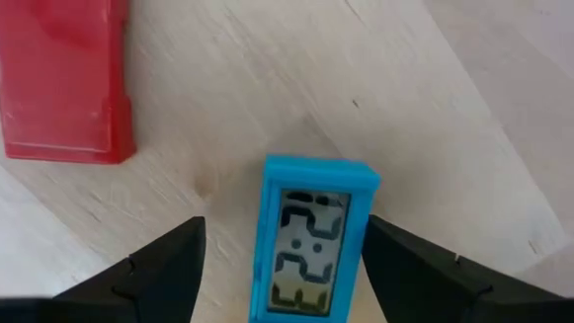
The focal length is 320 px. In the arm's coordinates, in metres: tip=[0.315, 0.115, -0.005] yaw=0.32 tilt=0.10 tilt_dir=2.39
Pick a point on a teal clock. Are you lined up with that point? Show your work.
Teal clock: pixel (307, 246)
Spot straight below the gripper: (287, 230)
Gap right in the picture: about 0.006 m
Gap up in the picture: about -0.003 m
Picture right, in the arm's axes = (cos(yaw), sin(yaw)) = (cos(0.32), sin(0.32)) = (0.949, 0.315)
Picture up, in the arm's axes = (-sin(yaw), cos(yaw)) = (-0.315, 0.949)
Move = gap right * picture right + gap up * picture up = 0.006 * (0.949, 0.315) + (-0.003) * (-0.315, 0.949) = (0.007, -0.001) m
Goal = tip + move = (0.315, 0.115) + (0.007, -0.001) = (0.322, 0.114) m
Distance to move = sqrt(0.007^2 + (-0.001)^2) = 0.007 m
Lined up (within 0.02 m)? 0.007 < 0.02, so yes
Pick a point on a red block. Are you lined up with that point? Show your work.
Red block: pixel (64, 80)
Spot straight below the gripper: (287, 230)
Gap right in the picture: about -0.064 m
Gap up in the picture: about 0.049 m
Picture right, in the arm's axes = (cos(yaw), sin(yaw)) = (cos(0.32), sin(0.32)) = (0.949, 0.315)
Picture up, in the arm's axes = (-sin(yaw), cos(yaw)) = (-0.315, 0.949)
Move = gap right * picture right + gap up * picture up = -0.064 * (0.949, 0.315) + 0.049 * (-0.315, 0.949) = (-0.076, 0.026) m
Goal = tip + move = (0.315, 0.115) + (-0.076, 0.026) = (0.239, 0.141) m
Distance to move = sqrt((-0.076)^2 + 0.026^2) = 0.080 m
Lined up (within 0.02 m)? 0.080 >= 0.02, so no
